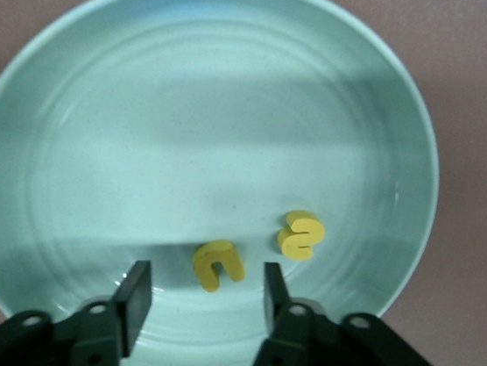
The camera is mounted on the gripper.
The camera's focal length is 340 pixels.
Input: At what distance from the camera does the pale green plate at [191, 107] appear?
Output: around 14.9 centimeters
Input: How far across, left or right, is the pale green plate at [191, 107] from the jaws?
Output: 0.7 centimeters left
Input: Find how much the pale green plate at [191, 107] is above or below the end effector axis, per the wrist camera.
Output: 8.2 centimeters up
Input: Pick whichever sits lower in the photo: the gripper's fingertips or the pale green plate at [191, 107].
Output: the gripper's fingertips
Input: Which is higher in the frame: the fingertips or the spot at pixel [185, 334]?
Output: the fingertips
